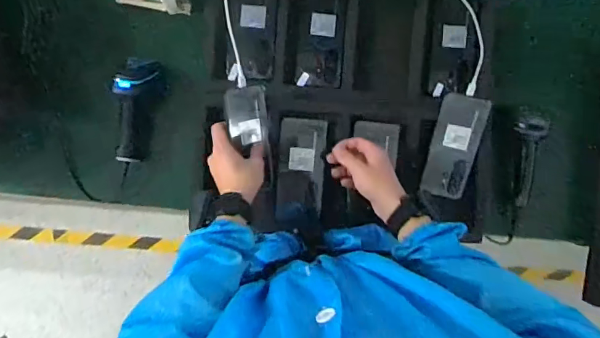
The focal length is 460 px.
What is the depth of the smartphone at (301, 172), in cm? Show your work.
Opposite edges: (284, 117), (278, 213)
True size across the view ≈ 15.8 cm
Apparent size = √((284 − 278)² + (213 − 117)²) = 96 px
Depth = focal length × true size ÷ apparent size = 460 × 15.8 ÷ 96 = 75.7 cm
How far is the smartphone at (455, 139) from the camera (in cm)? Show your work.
Opposite edges: (469, 96), (440, 196)
True size across the view ≈ 16.8 cm
Apparent size = √((469 − 440)² + (196 − 96)²) = 104 px
Depth = focal length × true size ÷ apparent size = 460 × 16.8 ÷ 104 = 74.3 cm
